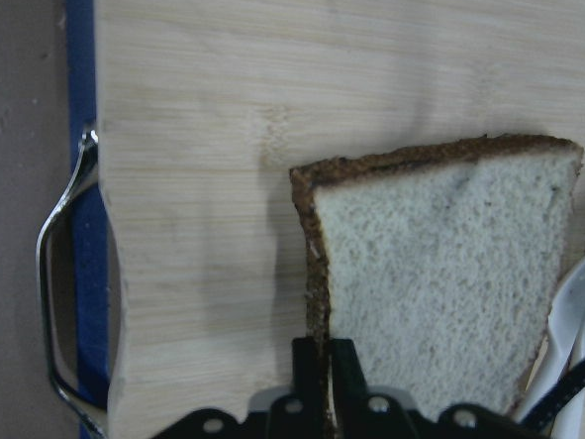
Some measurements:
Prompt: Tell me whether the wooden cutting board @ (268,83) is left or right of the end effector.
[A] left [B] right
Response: A

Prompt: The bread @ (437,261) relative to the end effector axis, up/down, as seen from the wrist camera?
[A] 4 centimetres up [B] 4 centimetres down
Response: A

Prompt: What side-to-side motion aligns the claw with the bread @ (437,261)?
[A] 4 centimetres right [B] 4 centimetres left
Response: A

